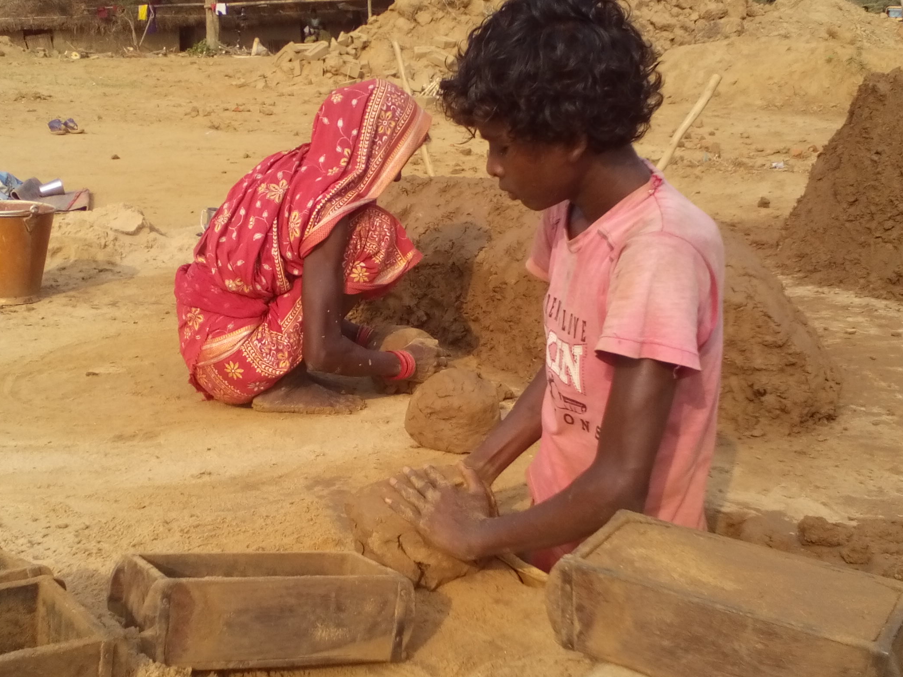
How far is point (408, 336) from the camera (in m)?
4.895
